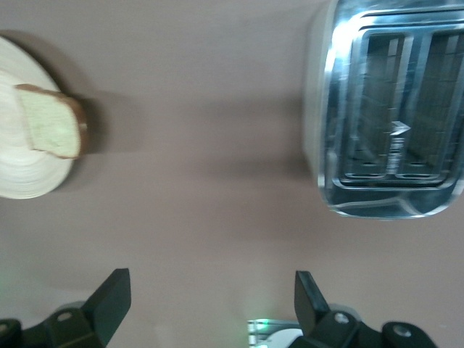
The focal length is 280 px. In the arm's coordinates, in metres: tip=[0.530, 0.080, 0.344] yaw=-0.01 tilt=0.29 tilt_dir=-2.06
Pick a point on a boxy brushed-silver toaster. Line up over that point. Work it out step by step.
Boxy brushed-silver toaster: pixel (384, 126)
Going straight down, the gripper lands at: (253, 135)
Gap right in the image ≈ 0.147 m
Gap up in the image ≈ 0.053 m
Image right, in the arm's axes = (cos(yaw), sin(yaw)) = (cos(-0.01), sin(-0.01)) = (1.000, -0.010)
Image up, in the arm's axes = (-sin(yaw), cos(yaw)) = (0.010, 1.000)
Move = gap right × image right + gap up × image up = 0.147 × (1.000, -0.010) + 0.053 × (0.010, 1.000) = (0.148, 0.052) m
Goal = tip + move = (0.530, 0.080) + (0.148, 0.052) = (0.678, 0.132) m
Length of the move = √(0.148² + 0.052²) = 0.157 m
Lined up before moving (within 0.02 m)? 0.157 ≥ 0.02, so no
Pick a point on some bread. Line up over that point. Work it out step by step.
Bread: pixel (54, 116)
Going straight down, the gripper lands at: (253, 135)
Gap right in the image ≈ -0.324 m
Gap up in the image ≈ 0.041 m
Image right, in the arm's axes = (cos(yaw), sin(yaw)) = (cos(-0.01), sin(-0.01)) = (1.000, -0.010)
Image up, in the arm's axes = (-sin(yaw), cos(yaw)) = (0.010, 1.000)
Move = gap right × image right + gap up × image up = -0.324 × (1.000, -0.010) + 0.041 × (0.010, 1.000) = (-0.324, 0.044) m
Goal = tip + move = (0.530, 0.080) + (-0.324, 0.044) = (0.206, 0.124) m
Length of the move = √((-0.324)² + 0.044²) = 0.327 m
Lined up before moving (within 0.02 m)? 0.327 ≥ 0.02, so no
